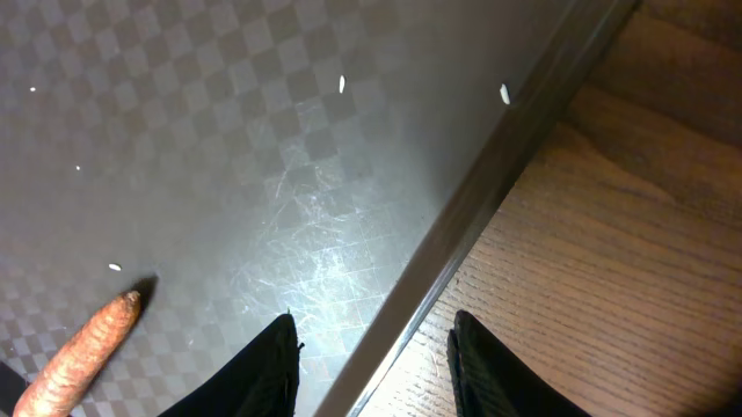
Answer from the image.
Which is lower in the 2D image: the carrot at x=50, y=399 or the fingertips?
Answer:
In the 2D image, the carrot at x=50, y=399 appears lower than the fingertips.
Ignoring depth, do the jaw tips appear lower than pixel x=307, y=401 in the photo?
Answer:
No.
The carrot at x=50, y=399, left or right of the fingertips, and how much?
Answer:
It comes to 7.0 inches left.
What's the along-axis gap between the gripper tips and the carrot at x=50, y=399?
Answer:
2.8 inches more.
